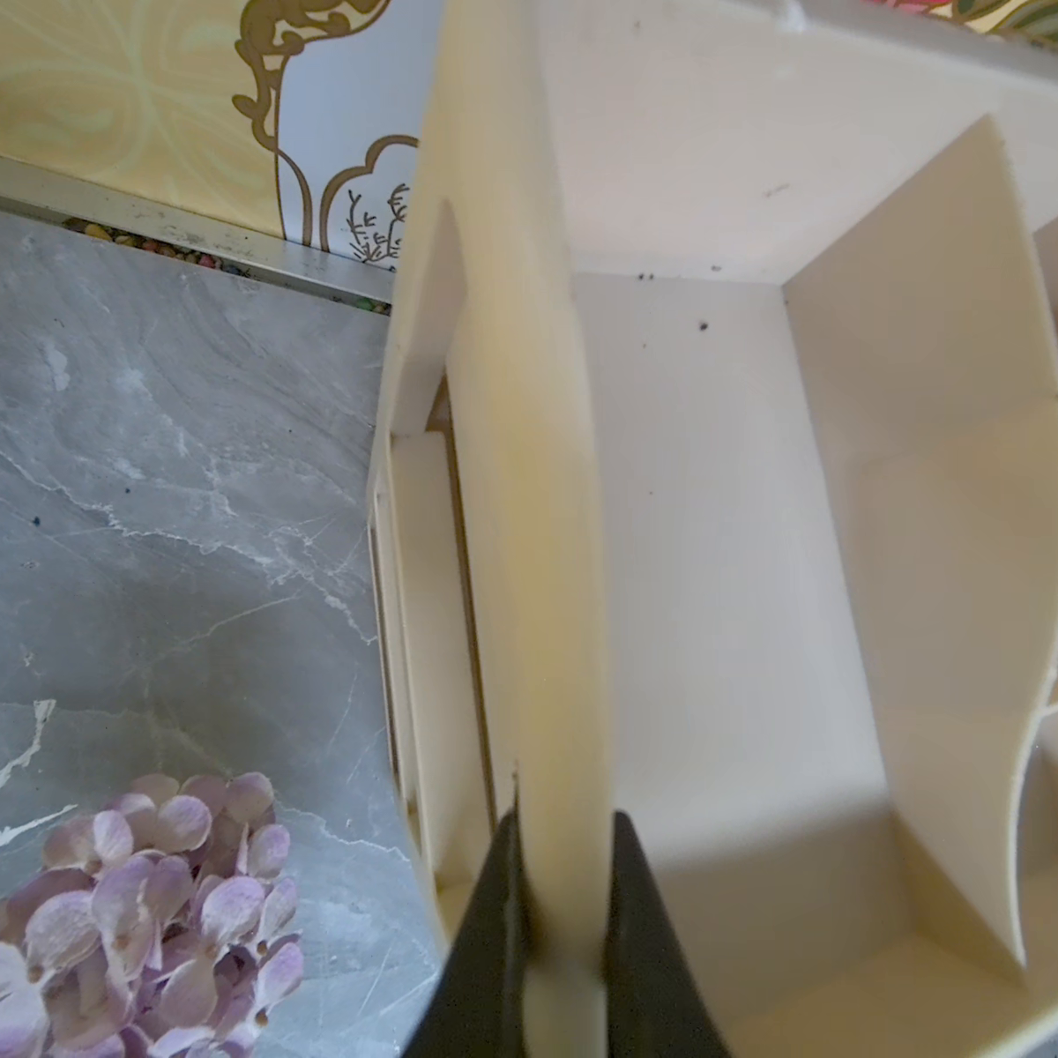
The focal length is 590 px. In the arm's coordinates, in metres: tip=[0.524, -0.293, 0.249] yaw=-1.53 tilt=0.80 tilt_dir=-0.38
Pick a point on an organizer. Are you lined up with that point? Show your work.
Organizer: pixel (850, 551)
Where the gripper would land, going straight down: (441, 769)
Error right in the image ≈ 0.103 m
Error up in the image ≈ 0.057 m
Image right, in the arm's axes = (cos(yaw), sin(yaw)) = (cos(-1.53), sin(-1.53)) = (0.041, -0.999)
Image up, in the arm's axes = (-sin(yaw), cos(yaw)) = (0.999, 0.041)
Move = error right * image right + error up * image up = 0.103 * (0.041, -0.999) + 0.057 * (0.999, 0.041) = (0.061, -0.101) m
Goal = tip + move = (0.524, -0.293) + (0.061, -0.101) = (0.585, -0.394) m
Length of the move = sqrt(0.061^2 + (-0.101)^2) = 0.118 m
Lined up (within 0.02 m)? 0.118 >= 0.02, so no
